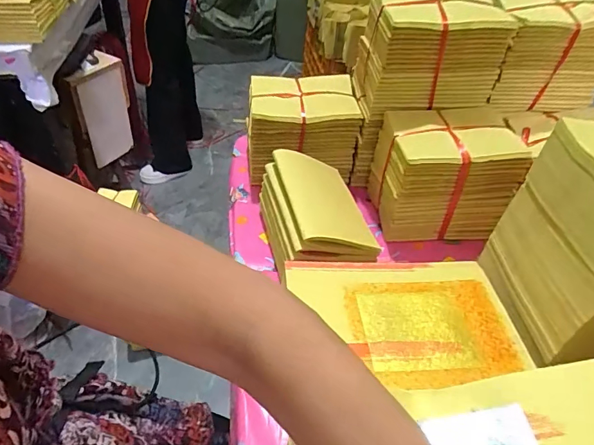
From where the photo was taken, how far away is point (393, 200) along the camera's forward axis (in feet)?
1.85

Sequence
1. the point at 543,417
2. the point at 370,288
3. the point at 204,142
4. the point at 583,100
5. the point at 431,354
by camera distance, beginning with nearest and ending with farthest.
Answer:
the point at 543,417 → the point at 431,354 → the point at 370,288 → the point at 583,100 → the point at 204,142

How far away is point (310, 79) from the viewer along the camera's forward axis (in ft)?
2.21

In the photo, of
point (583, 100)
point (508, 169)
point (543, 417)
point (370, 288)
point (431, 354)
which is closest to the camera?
point (543, 417)

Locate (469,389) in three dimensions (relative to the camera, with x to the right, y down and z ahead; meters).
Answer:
(0.128, 0.125, 0.324)

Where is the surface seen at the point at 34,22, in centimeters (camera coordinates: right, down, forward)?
(-53.2, -40.5, 82.4)

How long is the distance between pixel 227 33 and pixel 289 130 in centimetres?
222.3

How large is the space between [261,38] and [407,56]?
2287mm

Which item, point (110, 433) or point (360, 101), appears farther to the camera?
point (360, 101)

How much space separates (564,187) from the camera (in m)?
0.41

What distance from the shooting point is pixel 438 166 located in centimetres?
52.7

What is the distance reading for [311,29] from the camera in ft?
7.16

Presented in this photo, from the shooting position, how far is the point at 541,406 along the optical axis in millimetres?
298

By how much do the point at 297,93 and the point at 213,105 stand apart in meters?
1.92

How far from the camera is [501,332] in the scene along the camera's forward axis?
0.44 meters

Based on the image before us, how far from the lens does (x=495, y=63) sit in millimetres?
561

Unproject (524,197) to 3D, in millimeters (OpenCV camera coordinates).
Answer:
(244, -27, 478)

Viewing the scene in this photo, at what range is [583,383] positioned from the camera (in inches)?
11.76

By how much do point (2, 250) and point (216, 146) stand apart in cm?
187.4

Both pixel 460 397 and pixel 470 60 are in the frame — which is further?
pixel 470 60

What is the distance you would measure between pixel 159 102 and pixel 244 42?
100.7cm

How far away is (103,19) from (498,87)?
169.8cm

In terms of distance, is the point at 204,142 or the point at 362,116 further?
the point at 204,142
